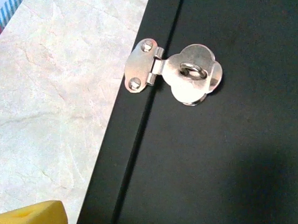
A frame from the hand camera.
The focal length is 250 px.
Depth aside, aligning with the silver hasp near (175, 75) needs a move of 0.005 meters left and 0.047 meters up.
Distance from the fingertips to the black box near (250, 144): 0.036 meters.
The silver hasp near (175, 75) appears at a camera distance of 0.091 meters.
